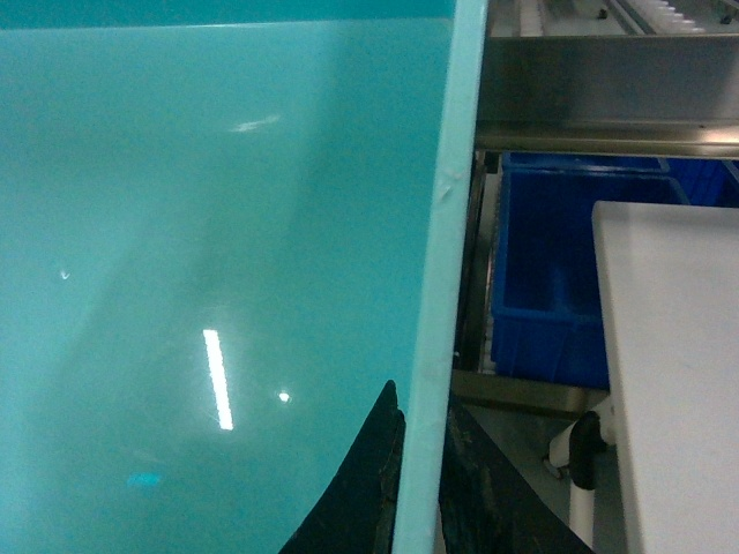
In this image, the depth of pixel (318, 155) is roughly 16.5 cm.
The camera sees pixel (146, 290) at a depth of 16.8 cm.
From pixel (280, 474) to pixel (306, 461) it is 0.9 cm.
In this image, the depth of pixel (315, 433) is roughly 14.5 cm.
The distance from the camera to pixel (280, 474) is 14.4 cm.
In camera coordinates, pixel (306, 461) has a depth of 14.4 cm.
